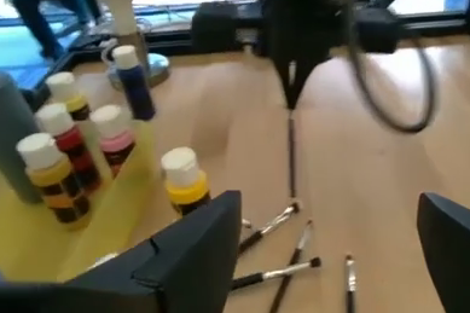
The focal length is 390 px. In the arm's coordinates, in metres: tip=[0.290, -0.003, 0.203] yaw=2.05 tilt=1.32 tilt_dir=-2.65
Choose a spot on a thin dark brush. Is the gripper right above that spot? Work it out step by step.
Thin dark brush: at (291, 155)
Where the gripper would land: below the image
Offset right in the image ≈ -0.020 m
Offset up in the image ≈ 0.295 m
Image right, in the arm's axes = (cos(yaw), sin(yaw)) = (cos(2.05), sin(2.05)) = (-0.461, 0.887)
Image up, in the arm's axes = (-sin(yaw), cos(yaw)) = (-0.887, -0.461)
Move = offset right × image right + offset up × image up = -0.020 × (-0.461, 0.887) + 0.295 × (-0.887, -0.461) = (-0.252, -0.154) m
Target = tip + move = (0.290, -0.003) + (-0.252, -0.154) = (0.038, -0.157) m
Distance to move = √((-0.252)² + (-0.154)²) = 0.295 m
Lined up (within 0.02 m)? 0.295 ≥ 0.02, so no
